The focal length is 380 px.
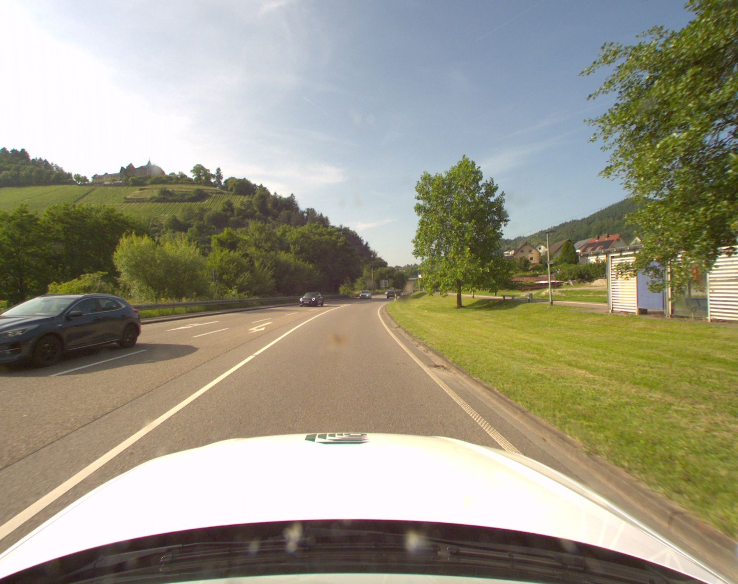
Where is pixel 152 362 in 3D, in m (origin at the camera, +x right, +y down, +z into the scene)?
(-4.71, 1.51, 7.74)

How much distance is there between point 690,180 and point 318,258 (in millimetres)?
60376

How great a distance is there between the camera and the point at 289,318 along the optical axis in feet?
69.6

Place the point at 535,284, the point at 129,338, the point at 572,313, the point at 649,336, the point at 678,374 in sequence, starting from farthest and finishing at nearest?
the point at 535,284, the point at 572,313, the point at 649,336, the point at 129,338, the point at 678,374

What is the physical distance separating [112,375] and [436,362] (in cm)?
631

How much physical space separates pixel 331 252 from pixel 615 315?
2102 inches

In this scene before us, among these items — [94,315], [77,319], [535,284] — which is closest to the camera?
[77,319]

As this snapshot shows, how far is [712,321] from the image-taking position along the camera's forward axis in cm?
1346

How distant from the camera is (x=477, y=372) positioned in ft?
22.1

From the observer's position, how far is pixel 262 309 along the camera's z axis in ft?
98.5

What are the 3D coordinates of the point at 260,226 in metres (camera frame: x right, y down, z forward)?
(-17.56, -10.39, 58.86)

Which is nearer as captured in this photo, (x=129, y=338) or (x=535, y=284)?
(x=129, y=338)

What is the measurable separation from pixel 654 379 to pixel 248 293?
3346 cm

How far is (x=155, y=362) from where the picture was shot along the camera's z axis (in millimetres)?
7726

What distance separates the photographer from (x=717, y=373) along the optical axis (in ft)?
24.0

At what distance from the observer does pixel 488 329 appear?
15.4 meters

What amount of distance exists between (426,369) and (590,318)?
12.4 meters

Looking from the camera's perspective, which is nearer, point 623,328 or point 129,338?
point 129,338

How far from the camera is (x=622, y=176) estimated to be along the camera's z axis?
6.45 metres

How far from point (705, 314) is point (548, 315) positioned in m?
6.61

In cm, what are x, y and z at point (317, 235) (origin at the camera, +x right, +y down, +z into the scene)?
(-977, -1020, 6821)

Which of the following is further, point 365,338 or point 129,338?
point 365,338

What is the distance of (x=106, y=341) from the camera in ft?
28.9
